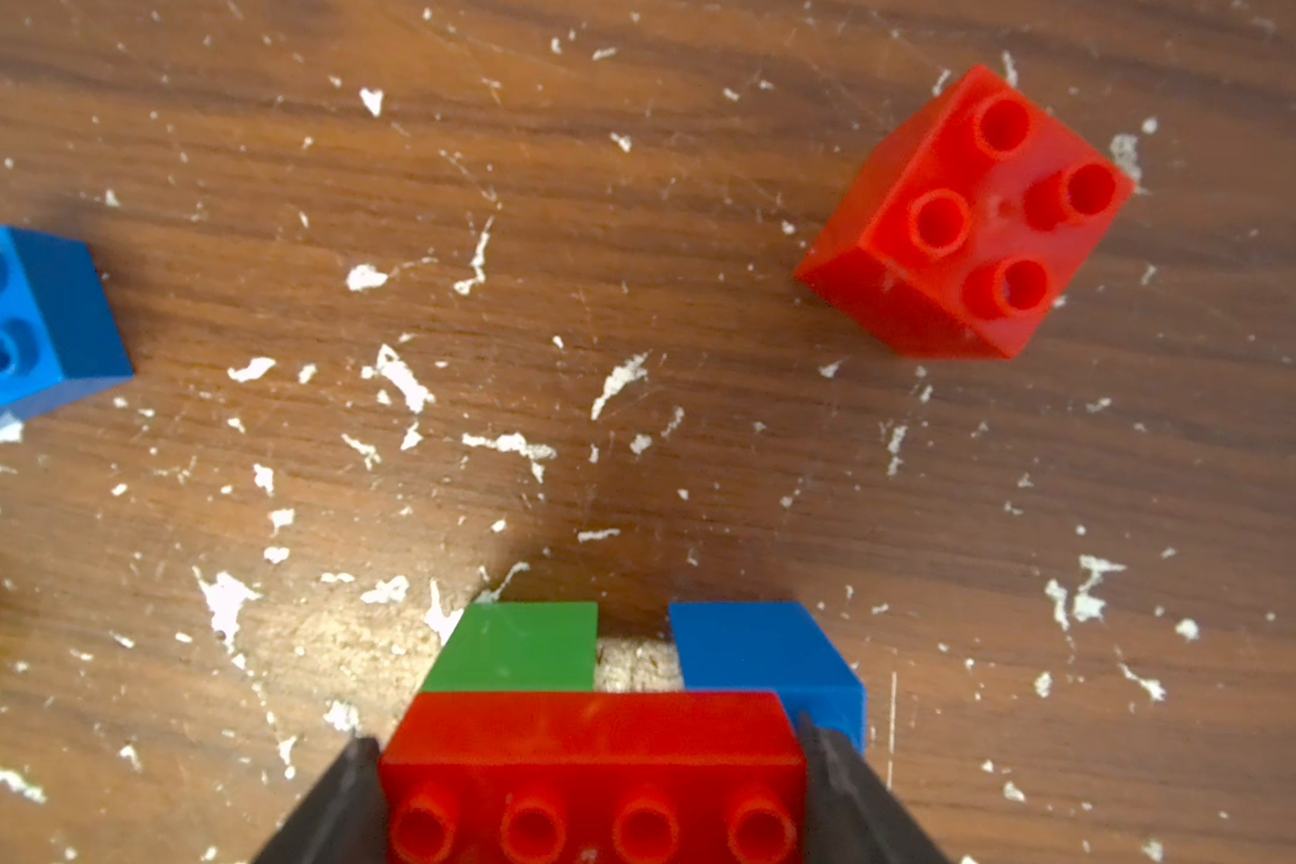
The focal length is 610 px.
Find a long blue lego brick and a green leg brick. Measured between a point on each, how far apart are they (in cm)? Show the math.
Long blue lego brick: at (749, 644), depth ≈ 12.3 cm
Green leg brick: at (520, 644), depth ≈ 12.3 cm
Gap across the image ≈ 4.6 cm
Depth gap = 12.3 - 12.3 = 0.0 cm
Distance = √(gap across the image² + depth gap²) = √(4.6² + 0.0²) = 4.6 cm
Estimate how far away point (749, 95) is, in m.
0.132
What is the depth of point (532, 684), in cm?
10.9
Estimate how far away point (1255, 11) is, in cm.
12.5
